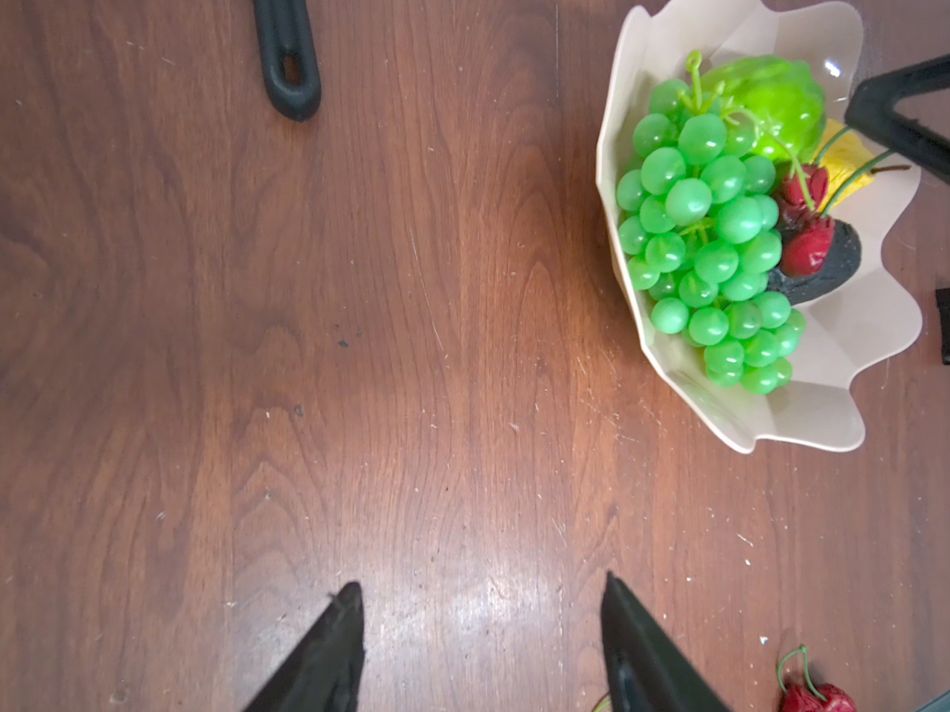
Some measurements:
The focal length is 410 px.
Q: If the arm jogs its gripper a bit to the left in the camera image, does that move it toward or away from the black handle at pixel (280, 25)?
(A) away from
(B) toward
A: (B) toward
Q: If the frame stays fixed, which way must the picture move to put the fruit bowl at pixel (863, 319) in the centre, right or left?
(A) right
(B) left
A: (B) left
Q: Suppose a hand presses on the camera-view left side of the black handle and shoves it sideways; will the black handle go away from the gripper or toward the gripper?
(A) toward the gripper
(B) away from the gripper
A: (A) toward the gripper
